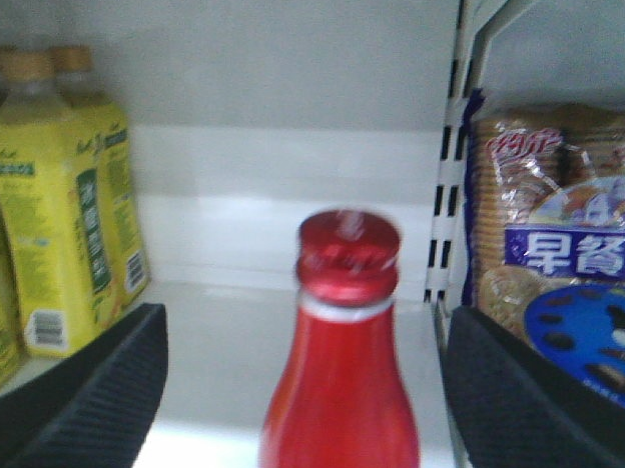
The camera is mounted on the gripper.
- what depth is the surface at (603, 377) at
- 19 centimetres
- Which is nearer in depth, the surface at (8, 149) or the surface at (459, 175)?
- The surface at (8, 149)
- Is the surface at (224, 429) or the surface at (591, 381) the nearer one?
- The surface at (591, 381)
- Which is the far one, the surface at (358, 412) or the surface at (241, 459)?
- The surface at (241, 459)
- Estimate the true distance between the surface at (459, 175) and the surface at (358, 412).
- 31 centimetres
- The surface at (603, 377) from the surface at (224, 429), distance?
- 22 centimetres
